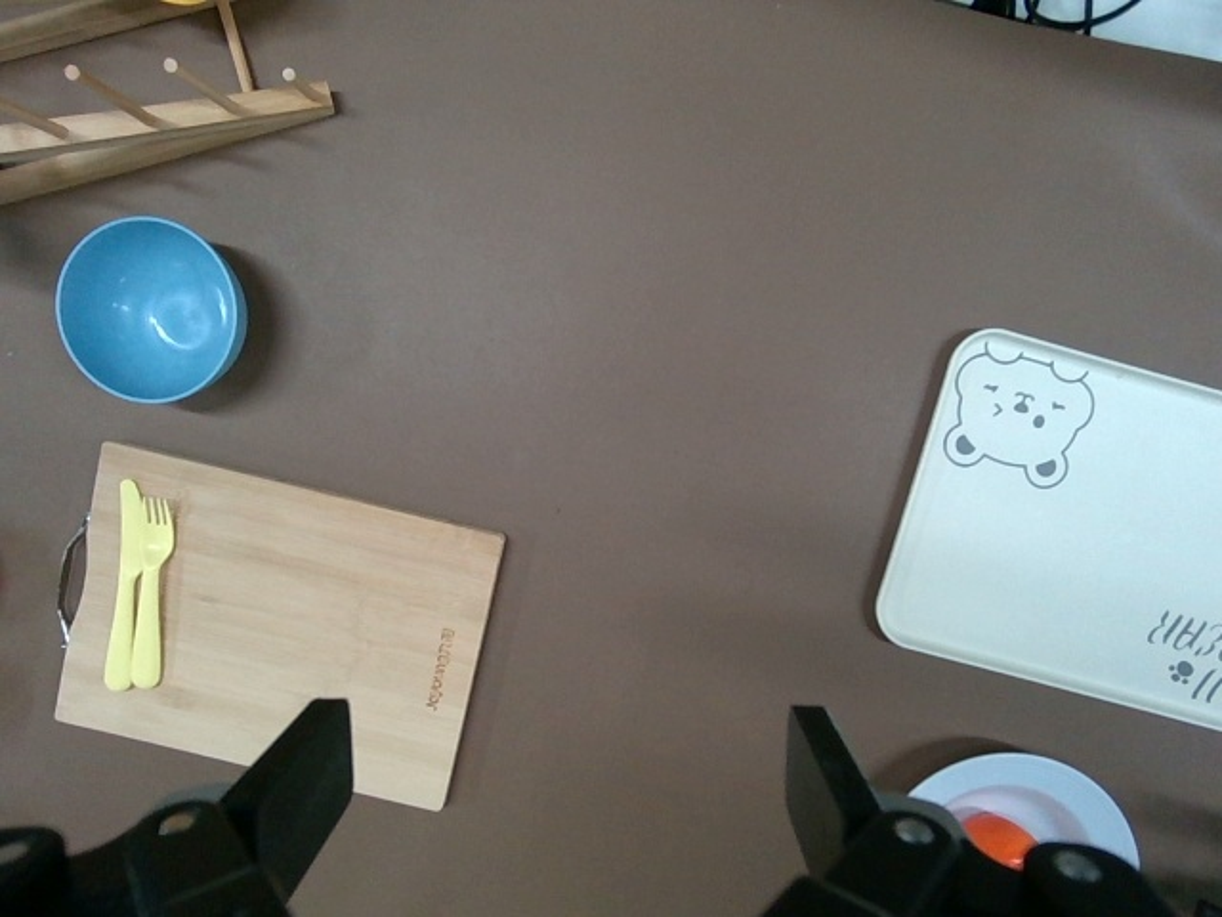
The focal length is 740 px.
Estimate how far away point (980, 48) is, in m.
0.574
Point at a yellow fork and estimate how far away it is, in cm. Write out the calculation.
Pixel: (159, 524)
Edges: (146, 687), (161, 498)
Apparent size = √((161 - 146)² + (687 - 498)²) = 190 px
Physical size ≈ 15.5 cm
Distance = focal length · physical size / apparent size = 740 · 15.5 / 190 = 60.4 cm
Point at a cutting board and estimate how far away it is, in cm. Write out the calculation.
Pixel: (302, 593)
Edges: (84, 582), (474, 674)
Apparent size = √((474 - 84)² + (674 - 582)²) = 401 px
Physical size ≈ 32.7 cm
Distance = focal length · physical size / apparent size = 740 · 32.7 / 401 = 60.3 cm
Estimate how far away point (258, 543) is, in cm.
59.4
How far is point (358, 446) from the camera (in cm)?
59.8
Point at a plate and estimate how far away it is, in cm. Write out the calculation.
Pixel: (1033, 791)
Edges: (939, 772), (1127, 822)
Apparent size = √((1127 - 939)² + (822 - 772)²) = 195 px
Physical size ≈ 15.9 cm
Distance = focal length · physical size / apparent size = 740 · 15.9 / 195 = 60.3 cm
